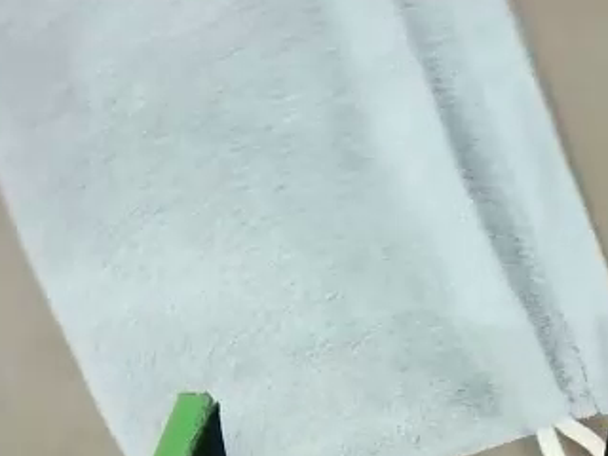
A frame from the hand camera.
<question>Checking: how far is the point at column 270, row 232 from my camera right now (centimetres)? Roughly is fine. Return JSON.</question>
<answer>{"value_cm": 22}</answer>
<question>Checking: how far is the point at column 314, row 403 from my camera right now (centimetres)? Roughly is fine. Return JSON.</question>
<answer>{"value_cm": 23}</answer>
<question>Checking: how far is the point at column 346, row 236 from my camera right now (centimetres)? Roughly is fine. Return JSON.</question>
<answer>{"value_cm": 22}</answer>
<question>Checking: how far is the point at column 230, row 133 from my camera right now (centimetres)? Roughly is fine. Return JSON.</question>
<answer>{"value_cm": 22}</answer>
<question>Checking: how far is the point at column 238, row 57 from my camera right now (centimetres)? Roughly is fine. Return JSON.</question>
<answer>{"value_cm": 22}</answer>
